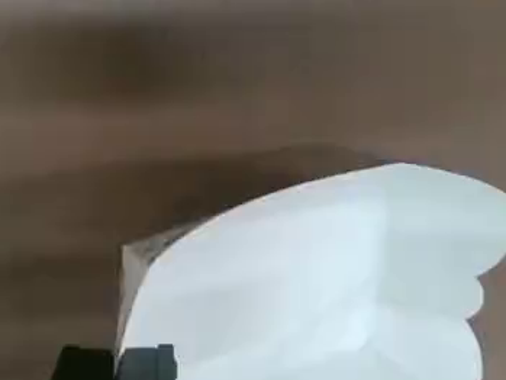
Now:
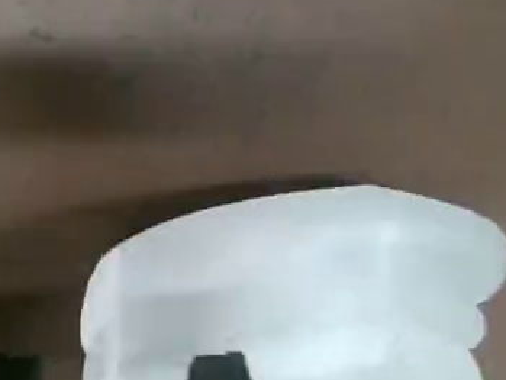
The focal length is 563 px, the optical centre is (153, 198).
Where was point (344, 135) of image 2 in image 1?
[347, 39]
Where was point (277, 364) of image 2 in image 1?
[271, 270]
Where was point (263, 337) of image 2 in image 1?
[257, 242]
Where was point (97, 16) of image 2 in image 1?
out of view
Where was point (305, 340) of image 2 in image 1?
[300, 247]
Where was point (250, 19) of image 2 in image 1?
out of view
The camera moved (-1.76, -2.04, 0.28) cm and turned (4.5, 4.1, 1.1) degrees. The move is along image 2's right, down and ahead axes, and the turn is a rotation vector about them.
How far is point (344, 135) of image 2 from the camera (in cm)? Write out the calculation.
Match in image 1: (347, 39)
Lens distortion: small
Without the rotation = (347, 39) rotated by (-4.5, -4.1, -1.1) degrees = (297, 85)
Parallax in y = 85 - 135 = -50 px
Pixels from centre = 85 - 198 = -113 px
Depth = (focal length * move down - pixels from centre * move ahead) / parallax = (563 * (-2.04) - (-113) * 0.28) / (-50) = (-1148.52 - (-31.64)) / (-50) = -1116.88 / (-50) = 22.3 cm
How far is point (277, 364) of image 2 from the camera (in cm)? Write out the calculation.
Match in image 1: (271, 270)
Lens distortion: small
Without the rotation = (271, 270) rotated by (-4.5, -4.1, -1.1) degrees = (233, 312)
Parallax in y = 312 - 364 = -52 px
Pixels from centre = 312 - 198 = 114 px
Depth = (focal length * move down - pixels from centre * move ahead) / parallax = (563 * (-2.04) - 114 * 0.28) / (-52) = (-1148.52 - 31.92) / (-52) = -1180.44 / (-52) = 22.7 cm
